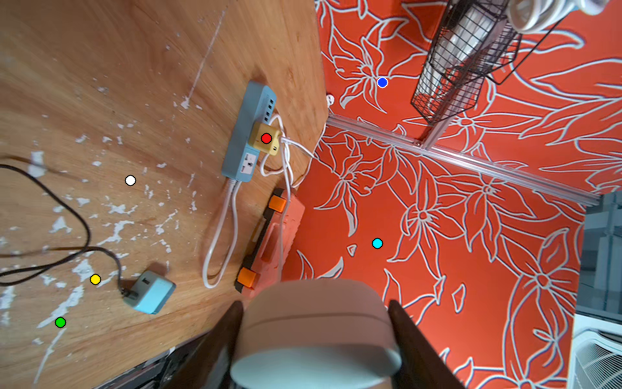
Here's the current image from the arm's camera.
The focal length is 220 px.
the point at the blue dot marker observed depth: 0.67 metres.
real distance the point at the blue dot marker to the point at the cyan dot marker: 0.51 metres.
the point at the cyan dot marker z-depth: 0.80 metres.
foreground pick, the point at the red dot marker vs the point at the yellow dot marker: The point at the yellow dot marker.
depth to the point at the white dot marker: 0.24 metres.
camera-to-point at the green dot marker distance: 0.22 metres.
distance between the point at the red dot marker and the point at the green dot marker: 0.30 metres.
